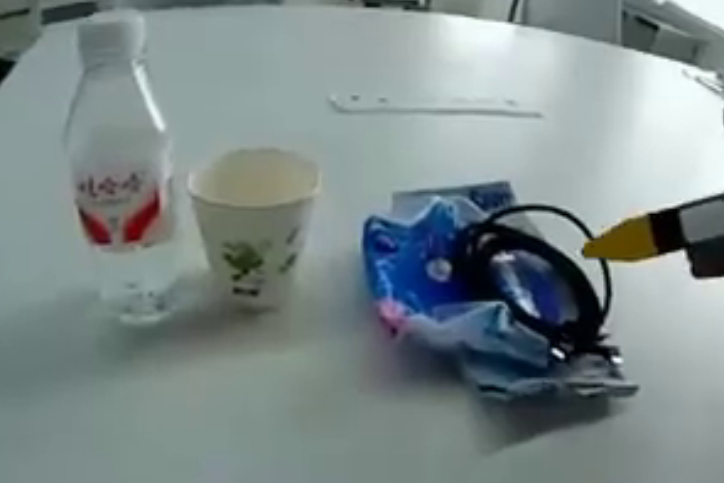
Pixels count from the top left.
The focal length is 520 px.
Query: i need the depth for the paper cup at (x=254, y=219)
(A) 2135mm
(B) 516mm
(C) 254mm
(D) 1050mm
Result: C
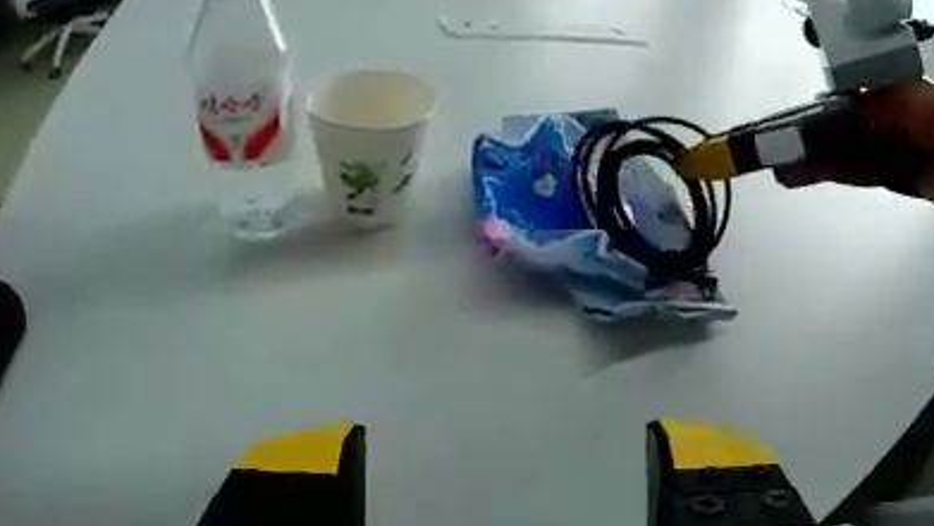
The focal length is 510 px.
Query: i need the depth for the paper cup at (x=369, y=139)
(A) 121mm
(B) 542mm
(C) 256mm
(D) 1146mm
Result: C
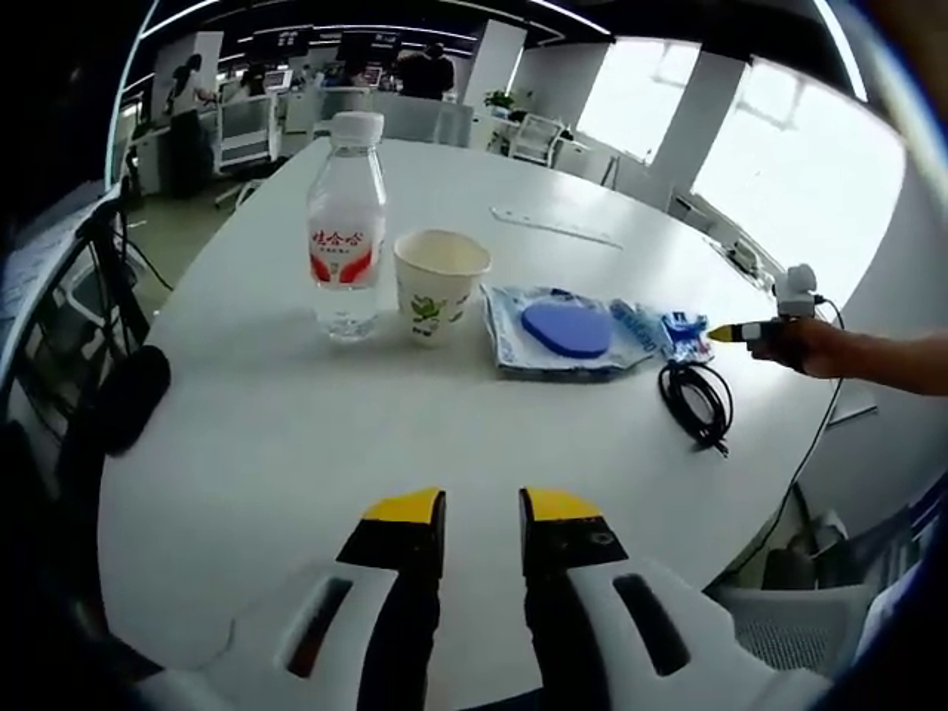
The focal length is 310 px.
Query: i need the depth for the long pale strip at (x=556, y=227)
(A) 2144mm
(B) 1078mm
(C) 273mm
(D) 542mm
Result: D
